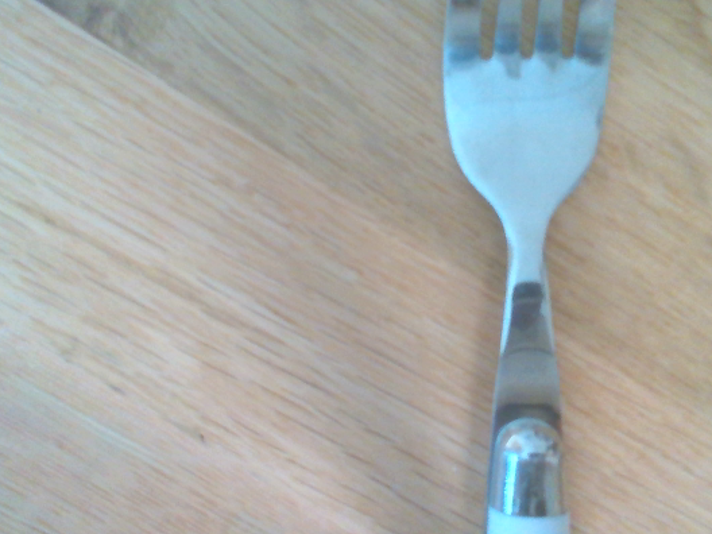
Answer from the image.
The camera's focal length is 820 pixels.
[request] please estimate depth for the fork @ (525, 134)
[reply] 133 mm
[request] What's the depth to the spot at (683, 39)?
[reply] 136 mm
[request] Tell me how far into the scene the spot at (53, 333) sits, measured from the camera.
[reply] 139 mm
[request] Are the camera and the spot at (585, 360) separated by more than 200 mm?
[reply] no
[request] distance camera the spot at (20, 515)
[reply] 142 mm
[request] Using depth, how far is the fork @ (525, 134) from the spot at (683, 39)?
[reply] 31 mm
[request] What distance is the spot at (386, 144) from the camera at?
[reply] 137 mm
